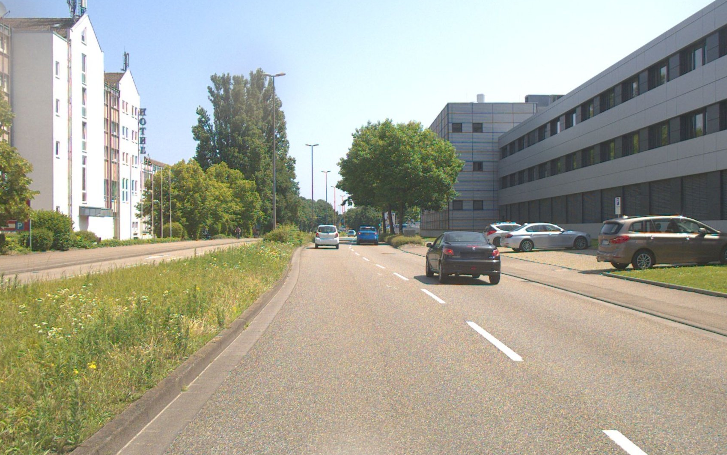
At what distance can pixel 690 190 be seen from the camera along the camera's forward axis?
1407 inches

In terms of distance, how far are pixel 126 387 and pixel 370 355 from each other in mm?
3304

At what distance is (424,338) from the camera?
9.62m

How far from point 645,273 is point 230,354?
14567 millimetres

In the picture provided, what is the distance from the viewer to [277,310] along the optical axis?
12.6m

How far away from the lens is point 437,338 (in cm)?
967

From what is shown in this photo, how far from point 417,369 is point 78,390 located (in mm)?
3579

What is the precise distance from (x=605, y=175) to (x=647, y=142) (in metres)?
6.49

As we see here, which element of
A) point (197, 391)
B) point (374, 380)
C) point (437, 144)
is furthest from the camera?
point (437, 144)

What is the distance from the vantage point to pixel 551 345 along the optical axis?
30.2 feet

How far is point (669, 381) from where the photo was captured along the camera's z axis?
23.0 feet

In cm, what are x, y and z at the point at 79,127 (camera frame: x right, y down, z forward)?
(-2487, -829, 6067)

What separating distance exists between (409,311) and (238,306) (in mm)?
3222

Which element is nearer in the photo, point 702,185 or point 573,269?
point 573,269

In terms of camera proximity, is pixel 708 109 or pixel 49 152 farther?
pixel 49 152

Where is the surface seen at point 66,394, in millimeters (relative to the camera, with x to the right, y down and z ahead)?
(-2159, 1153, 5050)

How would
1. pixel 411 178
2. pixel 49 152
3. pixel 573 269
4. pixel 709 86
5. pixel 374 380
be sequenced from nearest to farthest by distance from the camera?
1. pixel 374 380
2. pixel 573 269
3. pixel 709 86
4. pixel 49 152
5. pixel 411 178

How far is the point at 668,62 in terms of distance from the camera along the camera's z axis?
3873cm

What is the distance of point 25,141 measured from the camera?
55503 millimetres

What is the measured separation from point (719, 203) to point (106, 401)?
110 feet

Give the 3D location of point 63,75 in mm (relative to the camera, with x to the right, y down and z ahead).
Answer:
(-24906, -12060, 57588)

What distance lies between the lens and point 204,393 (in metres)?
6.50

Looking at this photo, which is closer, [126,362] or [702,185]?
[126,362]
